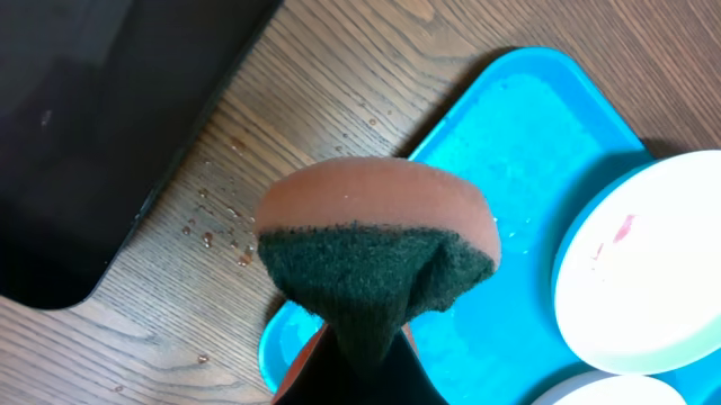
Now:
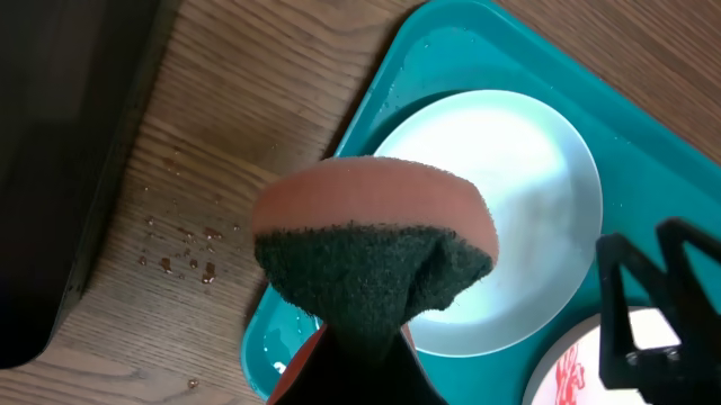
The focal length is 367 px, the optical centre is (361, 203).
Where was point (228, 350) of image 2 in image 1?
[245, 334]
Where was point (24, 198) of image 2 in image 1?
[91, 146]
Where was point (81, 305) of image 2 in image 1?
[117, 261]
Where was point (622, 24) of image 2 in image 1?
[681, 107]
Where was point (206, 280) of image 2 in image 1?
[241, 263]
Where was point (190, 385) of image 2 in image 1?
[200, 360]
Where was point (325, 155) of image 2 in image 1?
hidden
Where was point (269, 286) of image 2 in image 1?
hidden
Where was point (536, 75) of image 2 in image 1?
[594, 138]
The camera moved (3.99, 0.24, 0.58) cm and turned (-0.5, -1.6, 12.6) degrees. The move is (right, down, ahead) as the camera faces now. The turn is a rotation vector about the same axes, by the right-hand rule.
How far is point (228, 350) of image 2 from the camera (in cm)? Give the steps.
In image 1: (245, 334)
Lens distortion: small
Without the rotation = (245, 334) rotated by (0.5, 1.6, -12.6) degrees = (287, 350)
Shift in x = 287 - 228 = 59 px
Pixels from centre = 287 - 361 = -74 px
Depth = (focal length * move right - pixels from centre * move ahead) / shift = (367 * 3.99 - (-74) * 0.58) / 59 = (1464.33 - (-42.92)) / 59 = 1507.25 / 59 = 25.5 cm
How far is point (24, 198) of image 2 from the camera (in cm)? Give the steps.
In image 1: (91, 146)
Lens distortion: small
Without the rotation = (91, 146) rotated by (0.5, 1.6, -12.6) degrees = (100, 202)
Shift in x = 100 - 24 = 76 px
Pixels from centre = 100 - 361 = -261 px
Depth = (focal length * move right - pixels from centre * move ahead) / shift = (367 * 3.99 - (-261) * 0.58) / 76 = (1464.33 - (-151.38)) / 76 = 1615.71 / 76 = 21.3 cm
